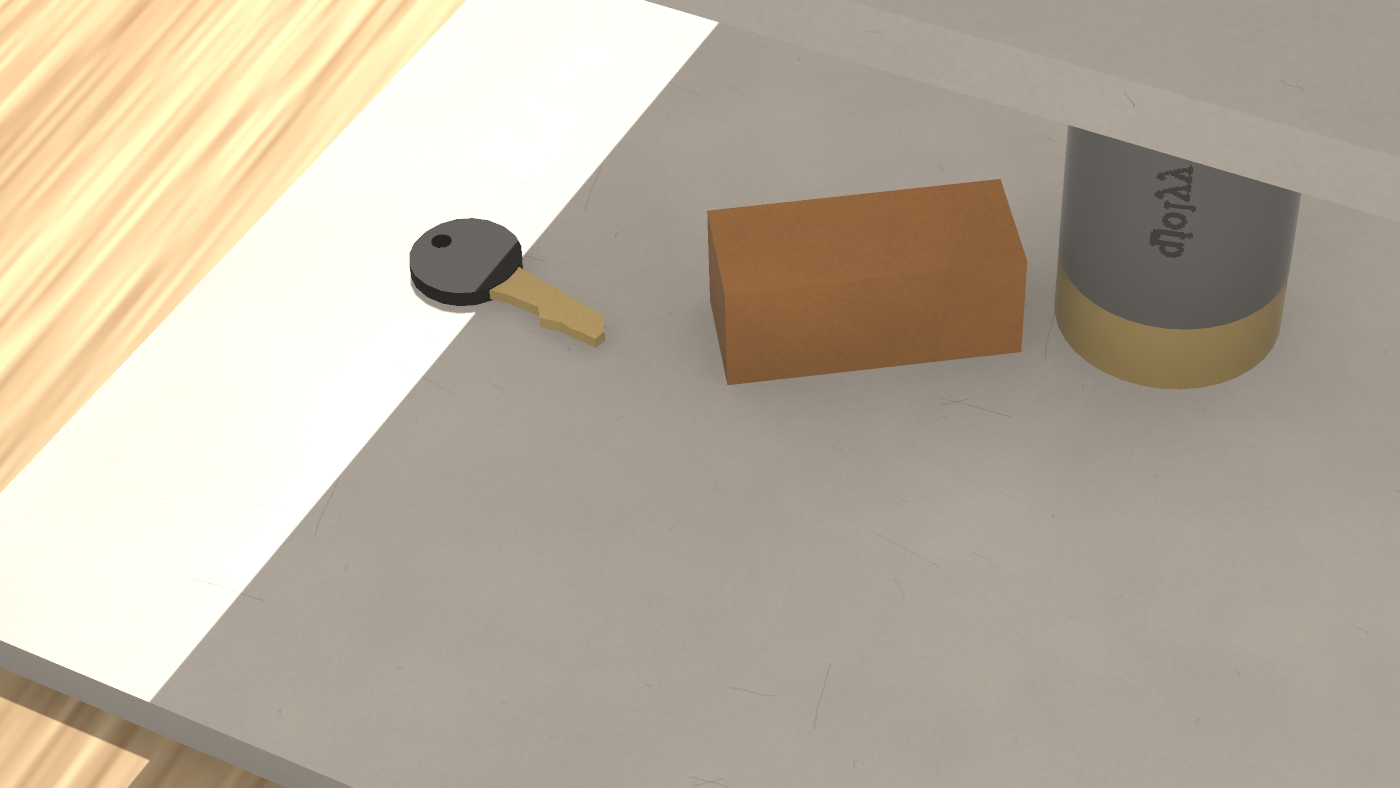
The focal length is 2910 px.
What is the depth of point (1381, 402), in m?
0.527
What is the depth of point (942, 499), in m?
0.513
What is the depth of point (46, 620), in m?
0.498
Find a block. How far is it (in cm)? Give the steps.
Location: (866, 281)
Opposite edges: (710, 298), (1026, 263)
Size in pixels = √((1026 − 710)² + (298 − 263)²) = 318 px
True size ≈ 5.8 cm
Distance = focal length × true size ÷ size in pixels = 2910 × 5.8 ÷ 318 = 53.1 cm
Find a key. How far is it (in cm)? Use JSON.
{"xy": [494, 274], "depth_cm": 55.4}
